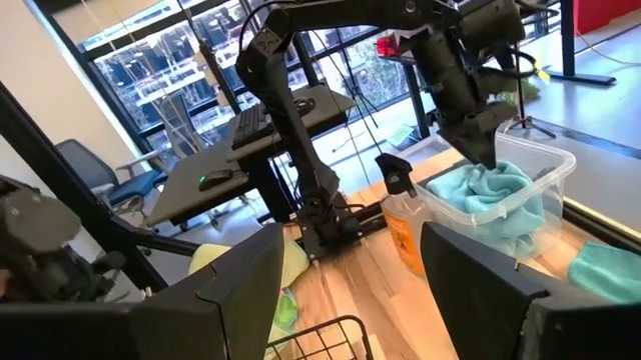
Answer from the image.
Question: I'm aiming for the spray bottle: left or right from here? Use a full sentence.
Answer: With respect to the fingers, the spray bottle is located on the right.

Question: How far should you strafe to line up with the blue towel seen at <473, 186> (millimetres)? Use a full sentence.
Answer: Measured left/right from the fingertips, the blue towel seen at <473, 186> sits 216 millimeters to the right.

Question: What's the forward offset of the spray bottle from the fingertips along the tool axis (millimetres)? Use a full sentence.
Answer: Projected onto the approach axis, the distance from the fingertips to the spray bottle comes to 341 millimeters.

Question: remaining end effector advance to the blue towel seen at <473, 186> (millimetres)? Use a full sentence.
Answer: Measured along the approach axis, the fingertips are short of the blue towel seen at <473, 186> by 371 millimeters.

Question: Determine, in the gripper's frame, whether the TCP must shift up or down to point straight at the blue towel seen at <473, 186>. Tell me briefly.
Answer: It's down.

